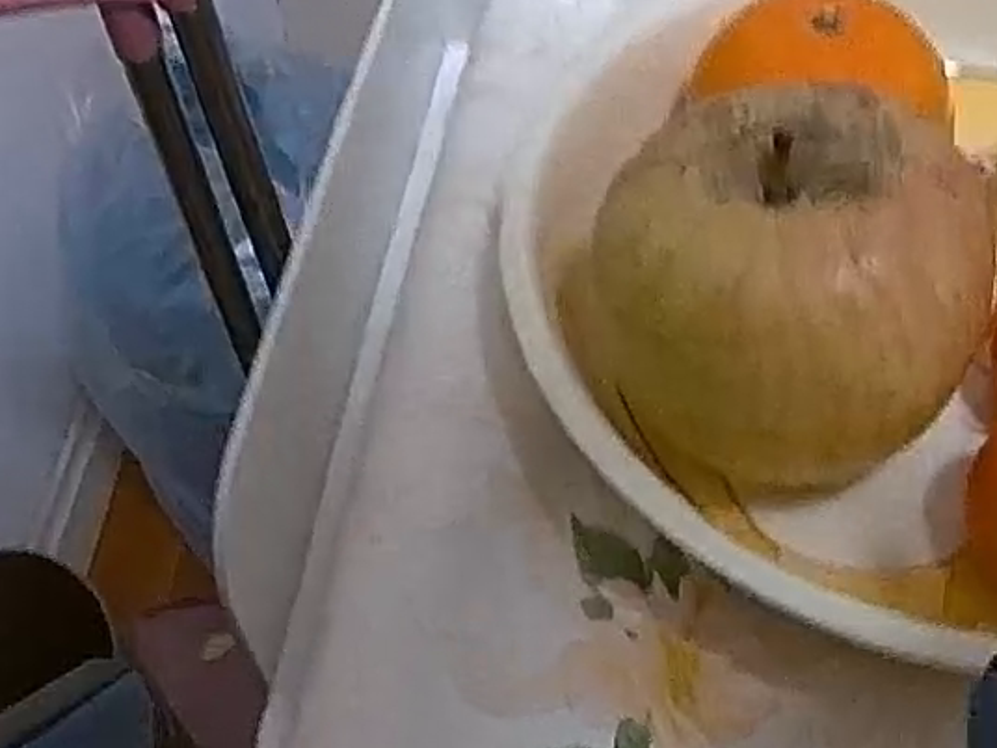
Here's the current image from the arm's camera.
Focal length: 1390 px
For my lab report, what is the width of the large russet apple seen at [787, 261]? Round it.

3 in

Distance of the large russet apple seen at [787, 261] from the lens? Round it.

8 in

